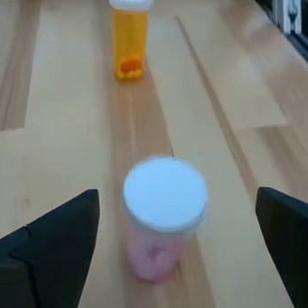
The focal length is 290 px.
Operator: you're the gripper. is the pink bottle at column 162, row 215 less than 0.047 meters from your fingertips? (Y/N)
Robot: Y.
